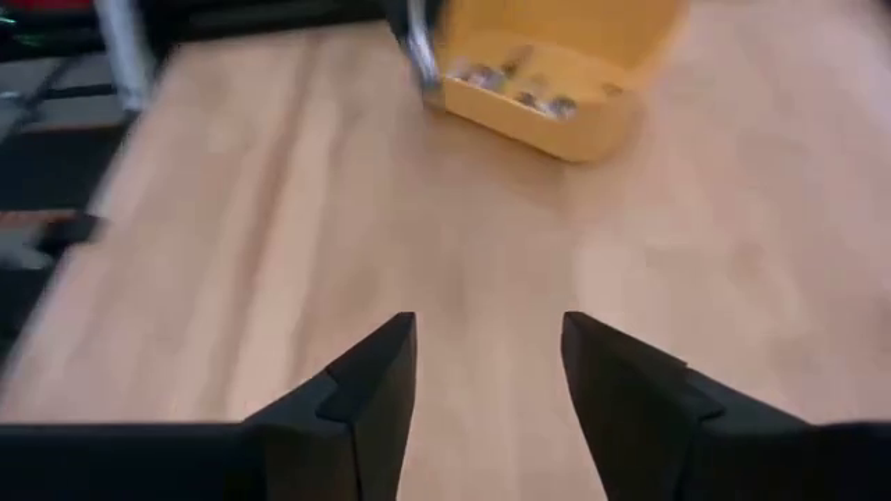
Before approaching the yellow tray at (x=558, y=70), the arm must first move 8.9 cm right and 6.9 cm up.
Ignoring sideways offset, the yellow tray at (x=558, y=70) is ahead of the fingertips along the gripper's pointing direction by 34.7 cm.
